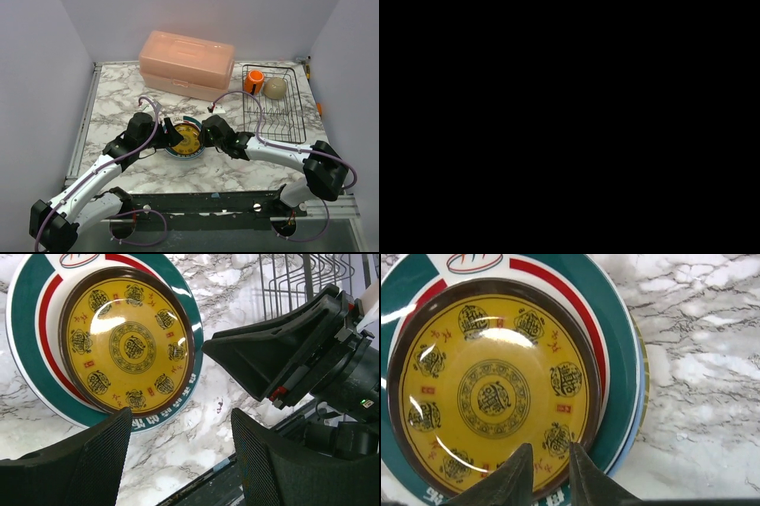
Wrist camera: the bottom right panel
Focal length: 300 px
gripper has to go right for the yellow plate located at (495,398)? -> No
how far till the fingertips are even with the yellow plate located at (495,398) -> The along-axis distance from the fingertips to the yellow plate located at (495,398) works out to 61 mm.
